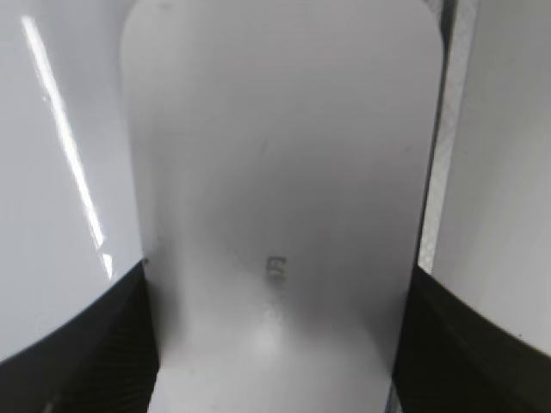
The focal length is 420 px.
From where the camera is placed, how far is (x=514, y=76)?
0.387ft

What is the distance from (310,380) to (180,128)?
74 mm

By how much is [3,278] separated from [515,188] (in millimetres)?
207

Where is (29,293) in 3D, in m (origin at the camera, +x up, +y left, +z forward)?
(-0.046, 0.111, 0.192)

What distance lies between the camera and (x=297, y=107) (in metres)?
0.087

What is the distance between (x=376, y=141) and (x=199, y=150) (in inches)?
1.51

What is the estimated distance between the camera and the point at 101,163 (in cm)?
14.9

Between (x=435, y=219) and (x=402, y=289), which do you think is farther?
(x=435, y=219)

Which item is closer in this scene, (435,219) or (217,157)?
(217,157)

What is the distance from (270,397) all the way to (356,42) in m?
0.093

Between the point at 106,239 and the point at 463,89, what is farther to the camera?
the point at 106,239

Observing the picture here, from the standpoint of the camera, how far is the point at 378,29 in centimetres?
8.1

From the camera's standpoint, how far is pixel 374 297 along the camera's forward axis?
4.04 inches

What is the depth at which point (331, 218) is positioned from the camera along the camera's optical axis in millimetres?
97

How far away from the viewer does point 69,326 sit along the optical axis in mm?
82

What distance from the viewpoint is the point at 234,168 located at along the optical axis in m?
0.093

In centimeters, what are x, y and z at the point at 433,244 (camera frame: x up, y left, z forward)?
(-1.9, -5.5, 15.1)

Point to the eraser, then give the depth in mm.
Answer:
[275,207], 96 mm
